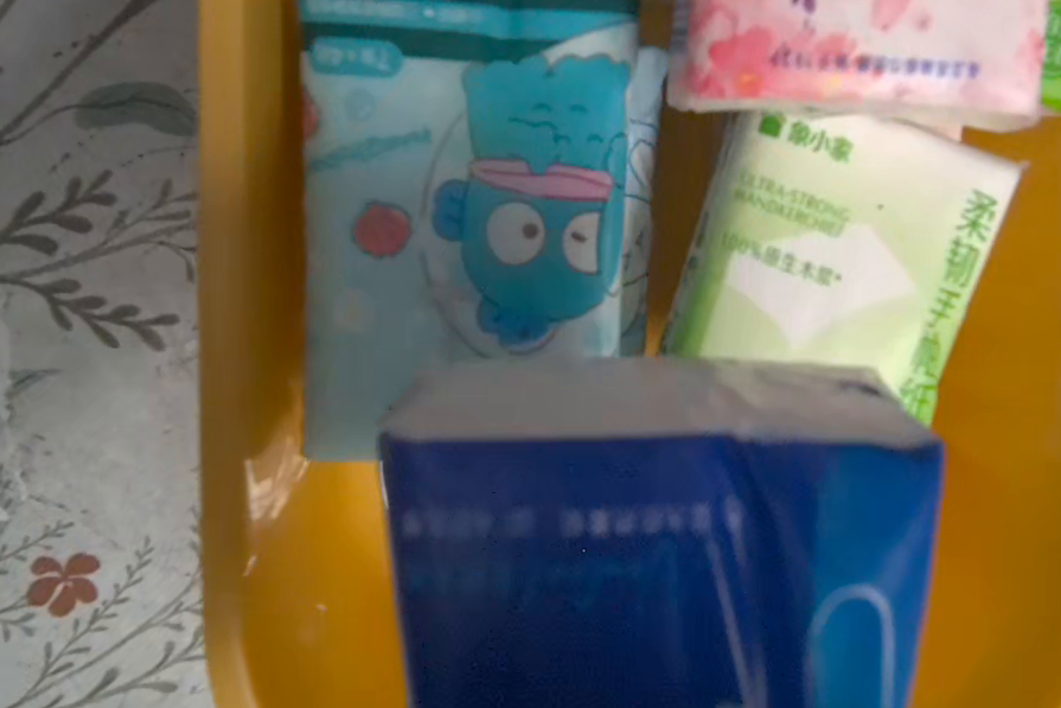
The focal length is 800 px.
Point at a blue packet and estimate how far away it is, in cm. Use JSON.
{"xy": [478, 157], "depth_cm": 12.1}
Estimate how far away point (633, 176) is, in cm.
12.8
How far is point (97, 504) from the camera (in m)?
0.17
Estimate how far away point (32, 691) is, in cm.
17.2
